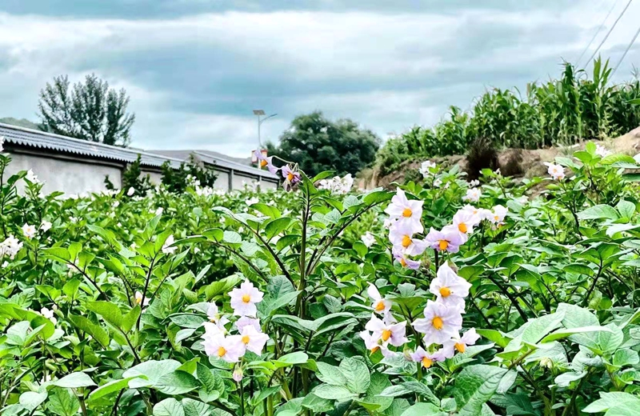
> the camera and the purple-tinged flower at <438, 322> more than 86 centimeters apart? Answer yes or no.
no
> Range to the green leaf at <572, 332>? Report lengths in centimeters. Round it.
61
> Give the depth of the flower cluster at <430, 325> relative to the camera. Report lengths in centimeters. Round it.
62
